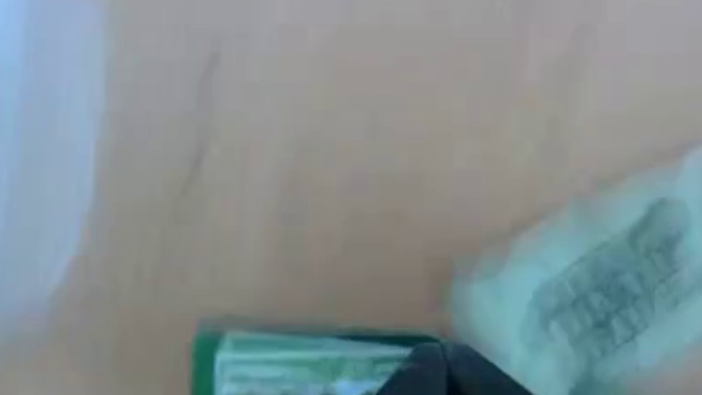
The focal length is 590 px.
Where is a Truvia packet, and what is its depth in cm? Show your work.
Location: (648, 265)
Edges: (580, 201), (654, 368)
Size in pixels = sqrt((654 - 580)^2 + (368 - 201)^2) = 183 px
Physical size ≈ 3.4 cm
Distance = focal length * physical size / size in pixels = 590 * 3.4 / 183 = 11.0 cm
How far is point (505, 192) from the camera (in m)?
0.109
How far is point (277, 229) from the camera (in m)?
0.106
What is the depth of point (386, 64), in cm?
10.6
